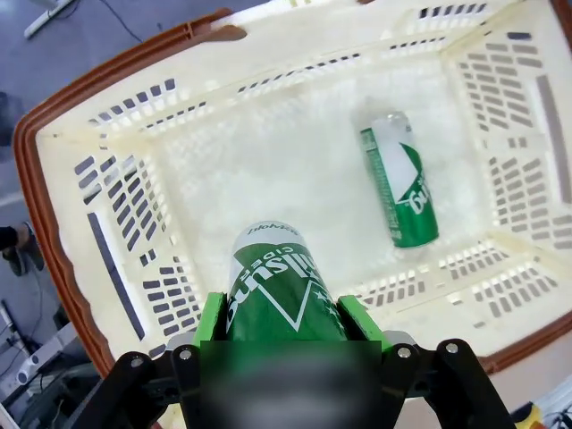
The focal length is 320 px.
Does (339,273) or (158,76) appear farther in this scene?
(339,273)

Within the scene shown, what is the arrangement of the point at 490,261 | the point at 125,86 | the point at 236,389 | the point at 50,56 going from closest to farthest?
the point at 236,389
the point at 125,86
the point at 490,261
the point at 50,56

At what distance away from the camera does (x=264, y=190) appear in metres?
0.353

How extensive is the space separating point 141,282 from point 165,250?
69mm

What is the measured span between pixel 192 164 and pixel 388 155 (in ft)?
0.684

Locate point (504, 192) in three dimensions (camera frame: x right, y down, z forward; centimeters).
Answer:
(23.8, -3.1, 29.5)

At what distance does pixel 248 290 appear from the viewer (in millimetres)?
131

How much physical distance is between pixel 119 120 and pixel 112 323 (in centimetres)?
15.4

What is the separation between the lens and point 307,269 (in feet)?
0.481

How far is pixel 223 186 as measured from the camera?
35.3 cm

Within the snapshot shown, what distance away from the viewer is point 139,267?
25.8 centimetres

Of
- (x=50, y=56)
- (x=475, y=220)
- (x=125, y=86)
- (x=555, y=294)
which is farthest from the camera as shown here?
(x=50, y=56)

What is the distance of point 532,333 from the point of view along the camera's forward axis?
168 mm

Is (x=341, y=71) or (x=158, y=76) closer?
(x=158, y=76)

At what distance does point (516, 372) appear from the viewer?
1.171 feet

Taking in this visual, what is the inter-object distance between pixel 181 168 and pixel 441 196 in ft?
0.982

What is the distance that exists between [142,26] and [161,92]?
126.7 cm

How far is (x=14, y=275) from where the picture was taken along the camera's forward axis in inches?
54.64

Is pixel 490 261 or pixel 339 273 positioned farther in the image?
pixel 339 273

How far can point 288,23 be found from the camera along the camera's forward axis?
0.158 meters

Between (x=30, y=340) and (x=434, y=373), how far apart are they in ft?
7.398

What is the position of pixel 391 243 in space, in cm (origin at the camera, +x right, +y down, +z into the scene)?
(12.1, 2.6, 35.8)

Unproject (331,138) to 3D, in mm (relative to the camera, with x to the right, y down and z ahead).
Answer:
(50, -88, 340)
